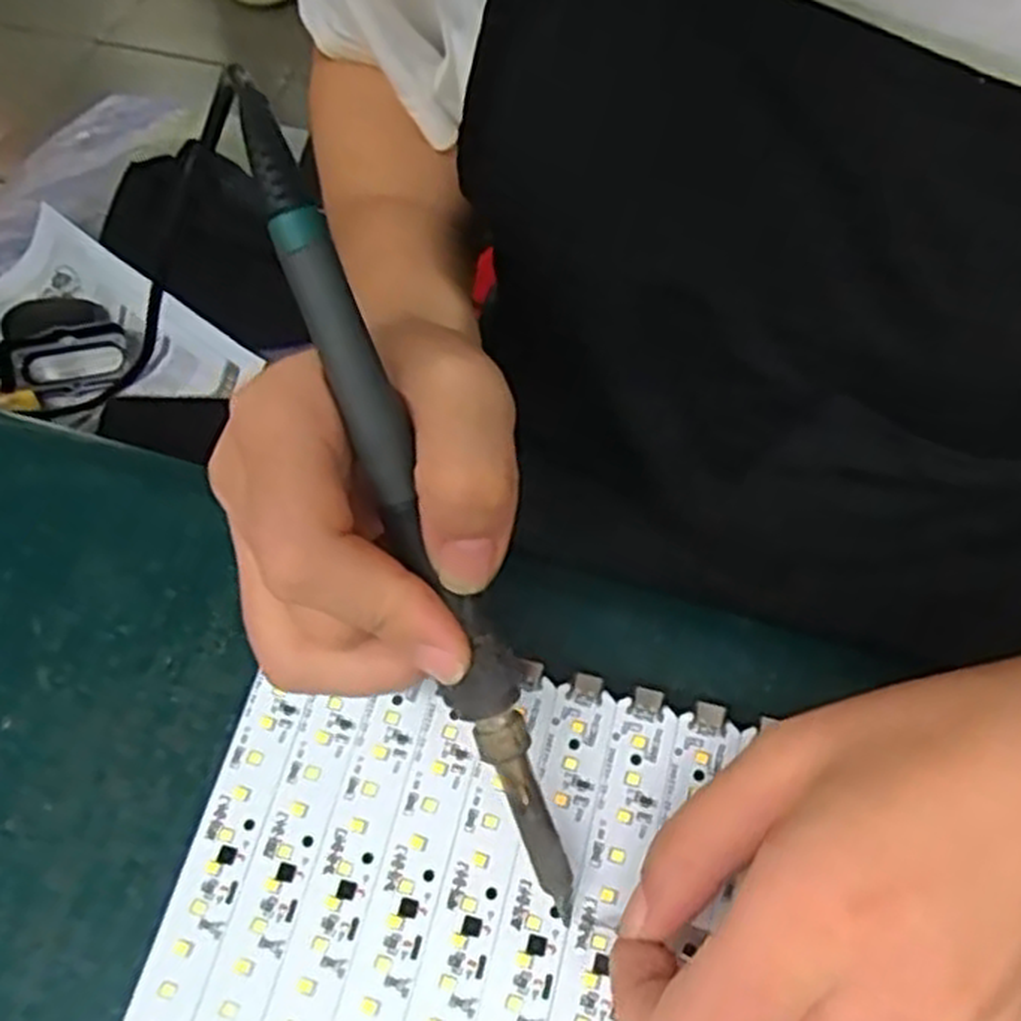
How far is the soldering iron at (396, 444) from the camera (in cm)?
21.4
